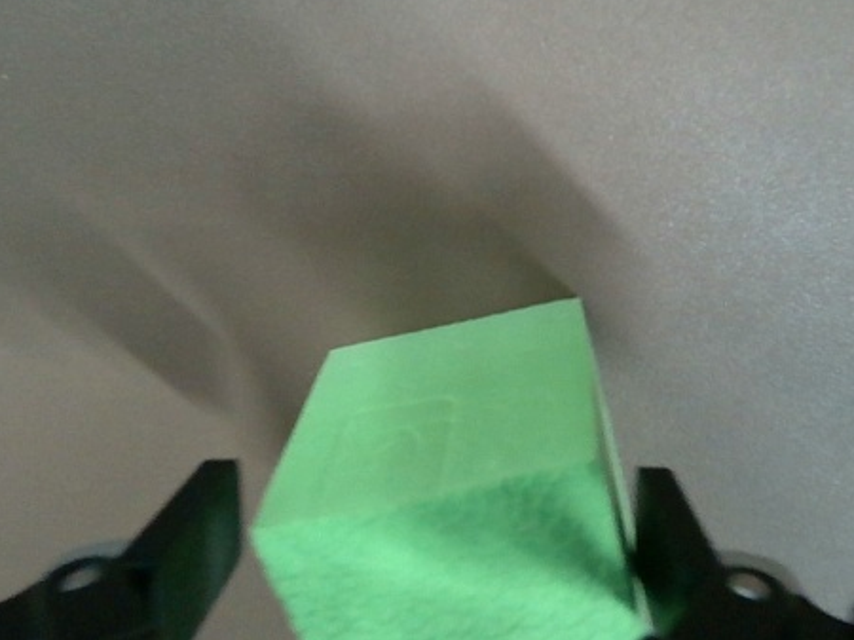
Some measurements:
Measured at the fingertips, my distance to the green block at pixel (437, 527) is 2.2 in.
